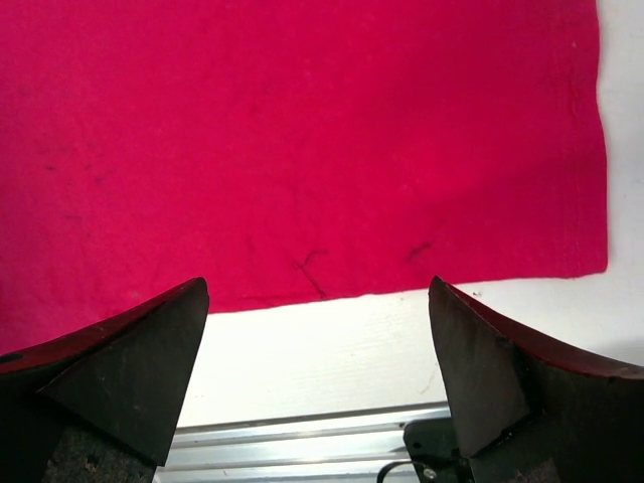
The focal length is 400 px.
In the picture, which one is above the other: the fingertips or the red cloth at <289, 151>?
The red cloth at <289, 151>

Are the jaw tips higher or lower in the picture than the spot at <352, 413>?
Higher

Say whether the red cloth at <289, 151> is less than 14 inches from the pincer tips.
Yes

